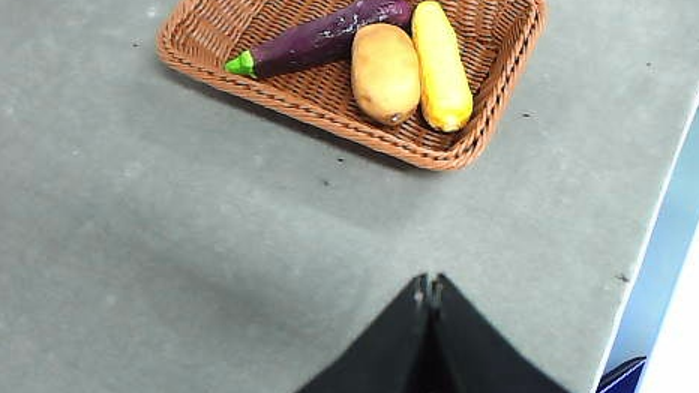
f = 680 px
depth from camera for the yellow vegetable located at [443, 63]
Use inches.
That's 22.0 inches.
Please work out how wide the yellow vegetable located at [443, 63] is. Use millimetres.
About 37 millimetres.
